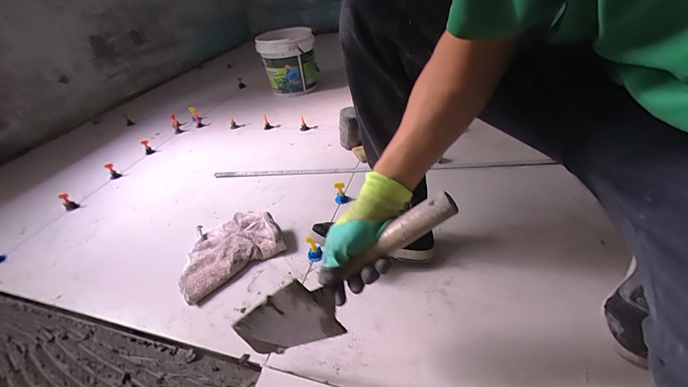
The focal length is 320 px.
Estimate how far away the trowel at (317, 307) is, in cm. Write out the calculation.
Opposite edges: (244, 341), (458, 211)
Actual span ≈ 31.2 cm
Span in the image = √((458 - 244)² + (341 - 211)²) = 250 px
Depth = focal length × actual span / span in the image = 320 × 31.2 / 250 = 39.9 cm
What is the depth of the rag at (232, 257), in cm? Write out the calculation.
Opposite edges: (178, 287), (279, 226)
Actual span ≈ 26.1 cm
Span in the image = √((279 - 178)² + (287 - 226)²) = 118 px
Depth = focal length × actual span / span in the image = 320 × 26.1 / 118 = 70.8 cm
